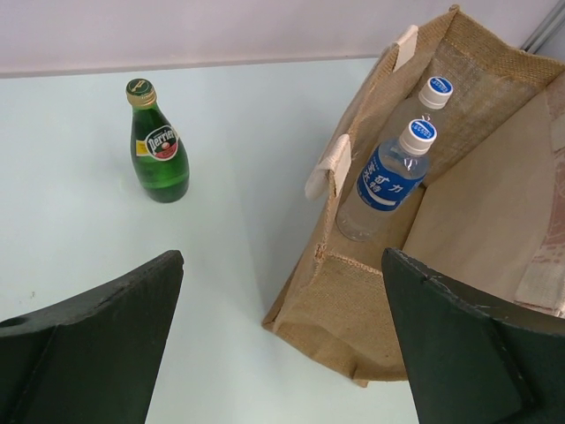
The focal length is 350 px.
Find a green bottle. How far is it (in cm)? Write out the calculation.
Pixel: (160, 158)
Edges: (131, 148), (175, 132)
Size in the image = √((175 - 131)² + (148 - 132)²) = 47 px
Actual size ≈ 5.5 cm
Depth = focal length · actual size / size in the image = 350 · 5.5 / 47 = 41.0 cm
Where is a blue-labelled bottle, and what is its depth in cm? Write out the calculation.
Pixel: (395, 170)
Edges: (368, 162), (407, 196)
Size in the image = √((407 - 368)² + (196 - 162)²) = 52 px
Actual size ≈ 5.8 cm
Depth = focal length · actual size / size in the image = 350 · 5.8 / 52 = 39.0 cm
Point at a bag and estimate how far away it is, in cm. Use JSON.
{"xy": [483, 223], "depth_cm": 37.7}
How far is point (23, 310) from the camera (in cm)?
40.2
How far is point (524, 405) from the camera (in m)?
0.065
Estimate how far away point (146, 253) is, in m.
0.453
